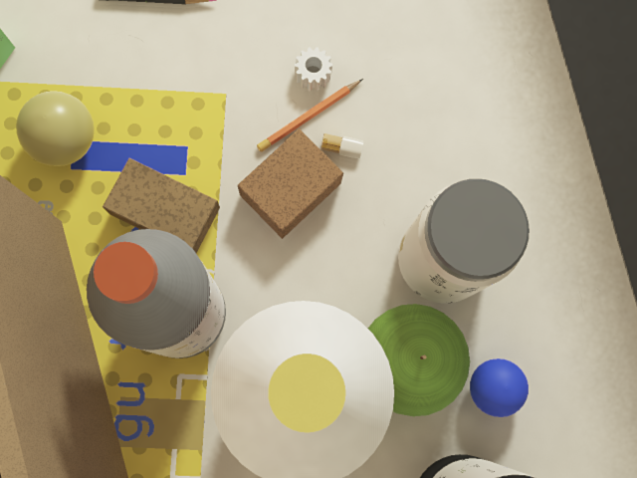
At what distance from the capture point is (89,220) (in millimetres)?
635

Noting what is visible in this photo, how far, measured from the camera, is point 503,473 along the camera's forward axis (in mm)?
476

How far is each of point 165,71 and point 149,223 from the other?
136 mm

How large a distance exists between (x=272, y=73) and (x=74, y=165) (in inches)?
6.91

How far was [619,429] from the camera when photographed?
622mm

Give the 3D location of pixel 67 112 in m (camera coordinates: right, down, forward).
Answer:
(-0.185, -0.093, 0.596)

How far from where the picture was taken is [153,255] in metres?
0.438

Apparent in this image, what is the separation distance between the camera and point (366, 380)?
0.363m

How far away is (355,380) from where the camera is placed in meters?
0.352

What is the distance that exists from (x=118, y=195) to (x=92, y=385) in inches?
5.60

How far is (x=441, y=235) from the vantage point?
0.517m

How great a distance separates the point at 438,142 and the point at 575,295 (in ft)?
0.533

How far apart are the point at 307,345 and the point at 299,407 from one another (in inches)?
1.67

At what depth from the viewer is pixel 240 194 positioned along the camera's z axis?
637 mm

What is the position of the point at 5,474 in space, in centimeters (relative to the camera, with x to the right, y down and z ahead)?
(-15.0, 11.3, 38.8)

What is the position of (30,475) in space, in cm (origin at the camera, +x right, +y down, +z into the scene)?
(-13.9, 11.4, 39.2)

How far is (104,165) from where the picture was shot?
0.643m

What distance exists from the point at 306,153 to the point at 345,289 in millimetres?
110
